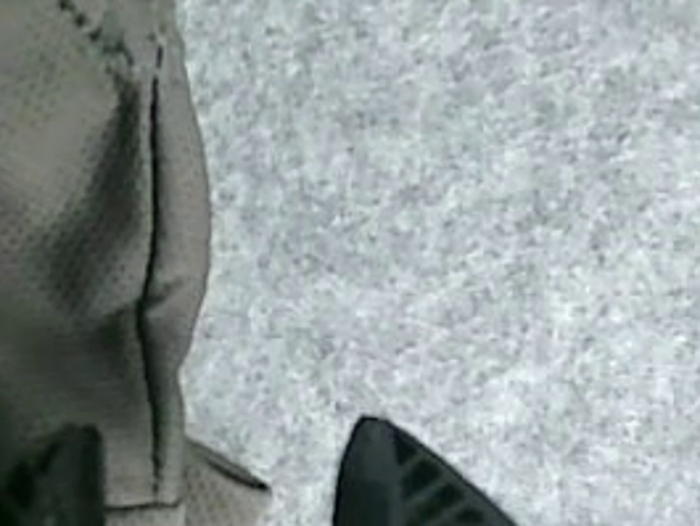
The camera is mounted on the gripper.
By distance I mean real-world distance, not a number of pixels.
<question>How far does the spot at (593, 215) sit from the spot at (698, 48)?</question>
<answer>1.0 inches</answer>
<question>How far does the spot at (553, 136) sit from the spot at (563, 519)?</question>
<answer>2.1 inches</answer>
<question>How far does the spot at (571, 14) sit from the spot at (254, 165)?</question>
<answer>1.9 inches</answer>
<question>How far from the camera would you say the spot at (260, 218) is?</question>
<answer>6.3 inches</answer>
